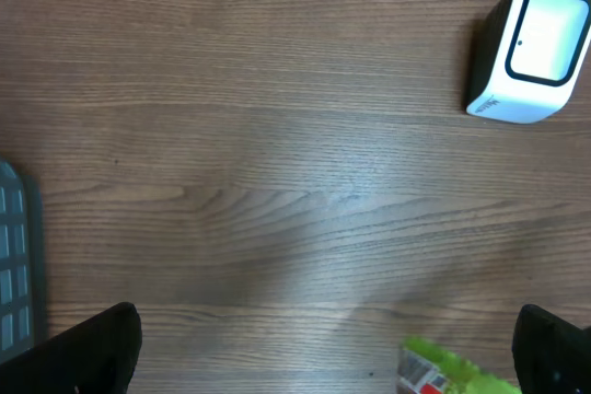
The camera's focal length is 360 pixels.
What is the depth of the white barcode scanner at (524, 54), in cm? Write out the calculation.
Real size ≈ 10.5 cm
Endpoints: (476, 46), (580, 65)
Size in pixels = sqrt((580 - 476)^2 + (65 - 46)^2) = 106 px
Depth = focal length * real size / size in pixels = 360 * 10.5 / 106 = 35.7 cm
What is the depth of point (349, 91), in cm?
39.7
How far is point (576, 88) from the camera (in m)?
0.43
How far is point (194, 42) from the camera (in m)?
0.38
